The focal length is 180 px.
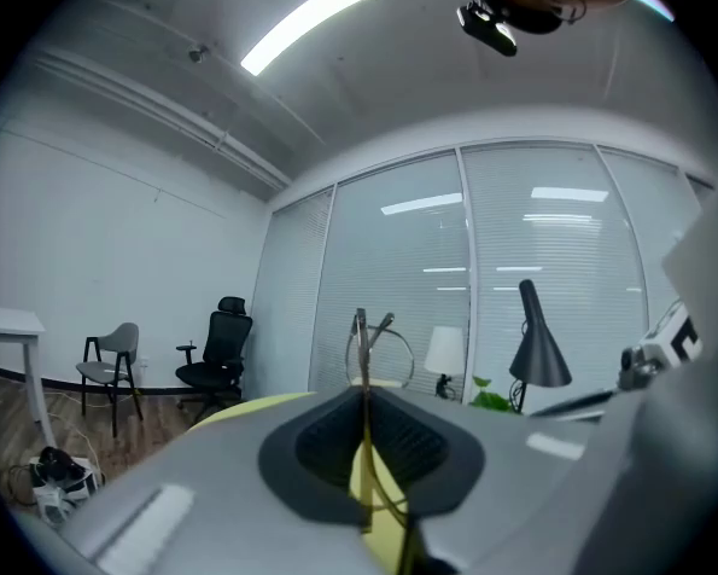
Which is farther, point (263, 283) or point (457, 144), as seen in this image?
point (263, 283)

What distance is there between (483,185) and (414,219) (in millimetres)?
510

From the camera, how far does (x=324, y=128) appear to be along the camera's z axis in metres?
2.104

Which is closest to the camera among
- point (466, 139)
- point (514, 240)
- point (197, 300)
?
point (514, 240)

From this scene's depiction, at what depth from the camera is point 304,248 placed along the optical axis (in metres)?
1.670

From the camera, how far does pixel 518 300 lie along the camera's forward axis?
741 mm

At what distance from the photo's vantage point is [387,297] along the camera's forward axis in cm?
111.6

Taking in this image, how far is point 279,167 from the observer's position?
7.464 ft

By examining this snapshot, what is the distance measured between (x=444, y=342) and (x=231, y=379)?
176.2 cm

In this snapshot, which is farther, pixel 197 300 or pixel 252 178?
pixel 252 178

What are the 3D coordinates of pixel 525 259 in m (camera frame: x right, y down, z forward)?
(0.874, -0.157, 0.756)

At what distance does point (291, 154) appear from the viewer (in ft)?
7.592

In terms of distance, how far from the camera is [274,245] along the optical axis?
199.2cm

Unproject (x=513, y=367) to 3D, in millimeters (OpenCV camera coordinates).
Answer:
(330, 169, 298)

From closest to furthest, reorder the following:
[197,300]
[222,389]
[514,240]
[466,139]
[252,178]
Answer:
[514,240]
[466,139]
[222,389]
[197,300]
[252,178]

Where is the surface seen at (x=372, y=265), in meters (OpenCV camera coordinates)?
(0.091, -0.153, 1.232)

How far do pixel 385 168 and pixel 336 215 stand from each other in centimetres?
59.2

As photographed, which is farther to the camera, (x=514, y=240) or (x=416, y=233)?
(x=416, y=233)

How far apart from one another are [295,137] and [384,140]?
4.537 ft

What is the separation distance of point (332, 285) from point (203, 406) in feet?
5.787

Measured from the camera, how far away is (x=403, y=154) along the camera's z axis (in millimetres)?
1323

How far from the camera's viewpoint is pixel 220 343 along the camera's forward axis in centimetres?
155.6

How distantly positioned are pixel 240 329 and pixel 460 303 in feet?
6.380
